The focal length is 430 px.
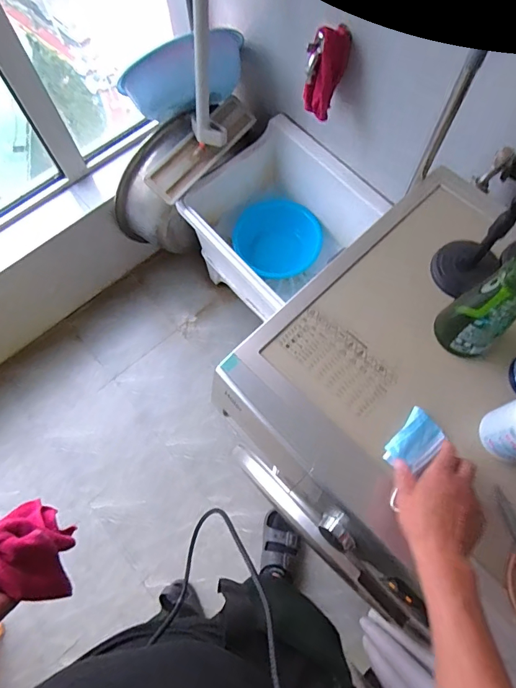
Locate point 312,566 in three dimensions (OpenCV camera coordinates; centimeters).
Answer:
(16.3, 67.0, 128.1)

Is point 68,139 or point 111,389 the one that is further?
point 111,389

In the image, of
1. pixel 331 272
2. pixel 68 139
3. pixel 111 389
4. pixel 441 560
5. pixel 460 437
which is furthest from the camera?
pixel 111 389

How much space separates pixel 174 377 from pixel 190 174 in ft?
2.258

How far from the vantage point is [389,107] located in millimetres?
1010

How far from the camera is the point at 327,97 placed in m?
0.975

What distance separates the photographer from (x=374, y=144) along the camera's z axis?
3.502 feet

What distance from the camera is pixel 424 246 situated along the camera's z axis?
0.724 meters

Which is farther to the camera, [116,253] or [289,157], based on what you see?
[116,253]

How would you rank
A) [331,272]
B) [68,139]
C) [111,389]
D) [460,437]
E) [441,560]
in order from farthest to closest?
[111,389] → [68,139] → [331,272] → [460,437] → [441,560]

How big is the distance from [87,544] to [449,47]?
162.2cm

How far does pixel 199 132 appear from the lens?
116.8 centimetres

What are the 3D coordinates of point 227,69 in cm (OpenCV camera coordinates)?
(-8.4, -74.8, 115.9)

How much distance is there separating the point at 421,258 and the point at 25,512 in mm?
706

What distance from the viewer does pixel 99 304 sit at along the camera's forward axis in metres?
1.609

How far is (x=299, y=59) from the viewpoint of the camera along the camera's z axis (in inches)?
46.27

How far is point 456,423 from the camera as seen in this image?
643mm

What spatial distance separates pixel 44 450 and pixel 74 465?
12.6cm

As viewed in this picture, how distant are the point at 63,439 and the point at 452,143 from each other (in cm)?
139.8

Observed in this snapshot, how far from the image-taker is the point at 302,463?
612mm

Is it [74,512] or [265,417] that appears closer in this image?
[265,417]

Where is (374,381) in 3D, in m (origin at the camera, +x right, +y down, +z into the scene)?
(0.177, 0.057, 0.647)

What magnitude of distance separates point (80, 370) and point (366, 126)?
119.1 cm
